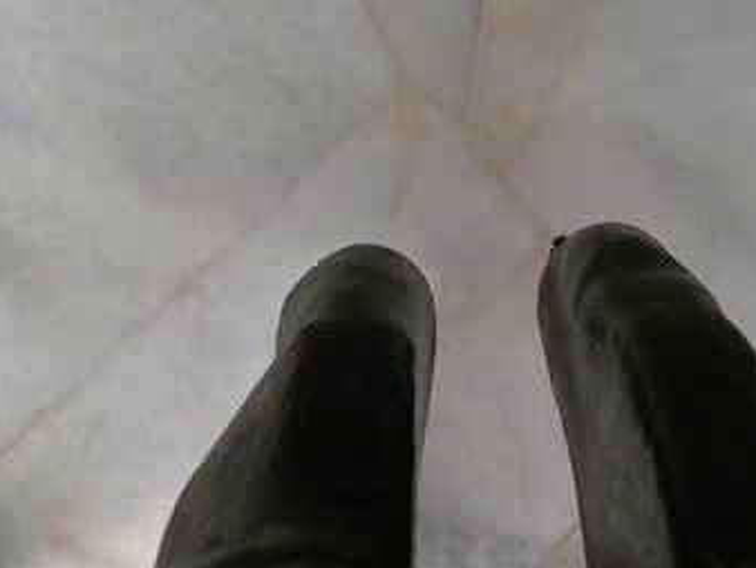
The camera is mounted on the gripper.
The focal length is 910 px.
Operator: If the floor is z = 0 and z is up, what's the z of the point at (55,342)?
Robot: About 0.0 cm.
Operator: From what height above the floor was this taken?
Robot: About 65.9 cm.
